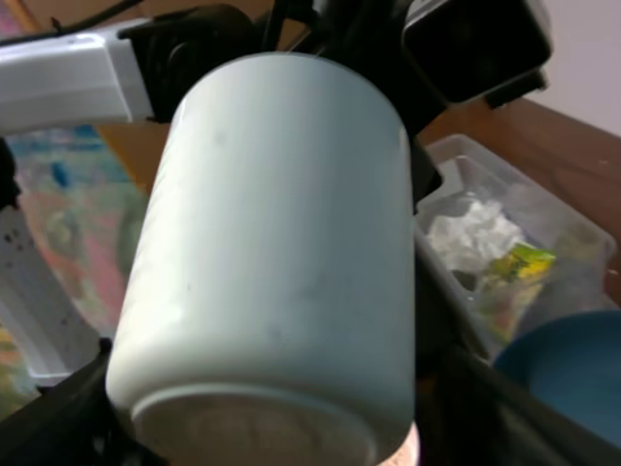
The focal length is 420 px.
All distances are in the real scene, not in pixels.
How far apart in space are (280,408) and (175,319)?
0.022 meters

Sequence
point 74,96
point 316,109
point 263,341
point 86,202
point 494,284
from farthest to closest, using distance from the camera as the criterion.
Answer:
1. point 86,202
2. point 494,284
3. point 74,96
4. point 316,109
5. point 263,341

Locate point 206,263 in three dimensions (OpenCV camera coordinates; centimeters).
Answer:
(-1.8, 0.5, 7.2)

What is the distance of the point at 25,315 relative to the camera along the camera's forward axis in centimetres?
37.2

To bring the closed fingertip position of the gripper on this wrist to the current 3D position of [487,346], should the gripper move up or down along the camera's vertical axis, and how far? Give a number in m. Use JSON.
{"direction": "down", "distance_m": 0.078}

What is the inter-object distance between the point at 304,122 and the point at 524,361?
38.2cm

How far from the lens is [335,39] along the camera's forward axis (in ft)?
0.712

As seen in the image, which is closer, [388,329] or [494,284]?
[388,329]

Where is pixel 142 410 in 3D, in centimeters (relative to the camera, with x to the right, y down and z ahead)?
(-2.9, 3.1, 7.0)

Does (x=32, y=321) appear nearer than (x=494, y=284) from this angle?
Yes

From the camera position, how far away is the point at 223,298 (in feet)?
0.222

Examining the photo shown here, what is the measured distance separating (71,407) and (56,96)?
24.6cm

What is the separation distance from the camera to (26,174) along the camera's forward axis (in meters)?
0.980

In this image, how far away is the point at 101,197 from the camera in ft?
3.392

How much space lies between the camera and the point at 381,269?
8.0cm

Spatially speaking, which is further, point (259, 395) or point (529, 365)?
point (529, 365)

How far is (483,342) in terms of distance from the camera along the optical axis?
43.0cm

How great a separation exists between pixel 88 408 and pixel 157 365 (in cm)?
1.9

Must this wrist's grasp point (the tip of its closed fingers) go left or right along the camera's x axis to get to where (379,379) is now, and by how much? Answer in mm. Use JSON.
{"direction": "right", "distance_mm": 19}

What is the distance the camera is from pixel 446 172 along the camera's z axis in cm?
64.5

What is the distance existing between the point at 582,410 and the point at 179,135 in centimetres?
41.1

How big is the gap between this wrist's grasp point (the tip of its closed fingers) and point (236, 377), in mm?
34

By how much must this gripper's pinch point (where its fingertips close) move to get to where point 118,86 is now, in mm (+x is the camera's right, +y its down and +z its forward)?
(-107, -122, 147)

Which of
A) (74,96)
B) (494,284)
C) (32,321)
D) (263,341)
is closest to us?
(263,341)

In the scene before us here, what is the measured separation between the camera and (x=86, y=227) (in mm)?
1064

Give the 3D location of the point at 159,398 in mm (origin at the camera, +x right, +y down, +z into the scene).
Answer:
(-25, 27, 67)

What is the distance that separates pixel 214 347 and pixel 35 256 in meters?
0.409
